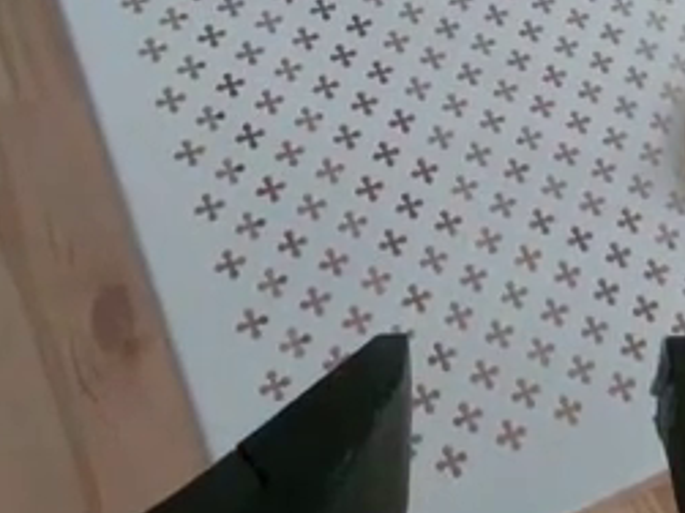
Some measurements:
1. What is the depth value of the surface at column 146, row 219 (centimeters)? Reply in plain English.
The camera sees the surface at column 146, row 219 at a depth of 22.7 centimeters.
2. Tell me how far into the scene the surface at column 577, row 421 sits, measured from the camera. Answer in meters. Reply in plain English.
Relative to the camera, the surface at column 577, row 421 sits at a depth of 0.216 meters.
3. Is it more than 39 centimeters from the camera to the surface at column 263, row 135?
No.
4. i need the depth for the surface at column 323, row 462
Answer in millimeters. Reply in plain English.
The distance between the lens and the surface at column 323, row 462 is 74 millimeters.
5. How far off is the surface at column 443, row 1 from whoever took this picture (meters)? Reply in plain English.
Seen from the camera, the surface at column 443, row 1 lies at a depth of 0.257 meters.
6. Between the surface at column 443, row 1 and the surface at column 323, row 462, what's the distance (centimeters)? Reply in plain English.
The straight-line distance between the surface at column 443, row 1 and the surface at column 323, row 462 is 20.8 centimeters.
